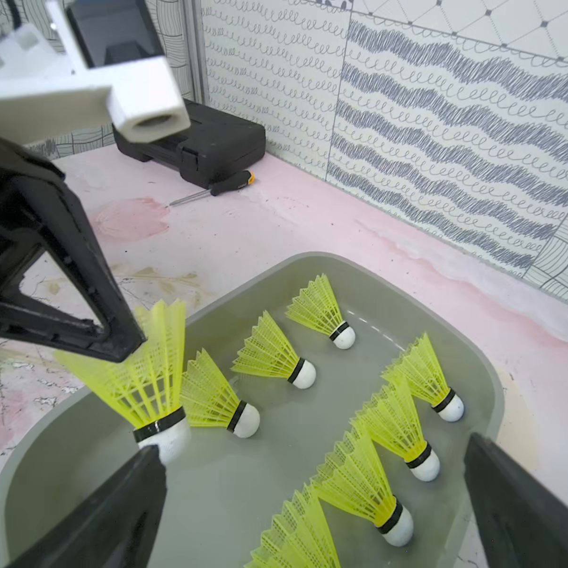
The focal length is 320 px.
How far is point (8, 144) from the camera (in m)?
0.132
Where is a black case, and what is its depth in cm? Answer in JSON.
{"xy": [217, 148], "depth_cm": 55.3}
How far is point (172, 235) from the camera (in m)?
0.477
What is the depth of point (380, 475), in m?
0.242
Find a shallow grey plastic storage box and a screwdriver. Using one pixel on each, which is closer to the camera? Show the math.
Shallow grey plastic storage box: at (233, 478), depth ≈ 26.4 cm
Screwdriver: at (239, 180), depth ≈ 57.8 cm
Depths: 26.4 < 57.8
Answer: shallow grey plastic storage box
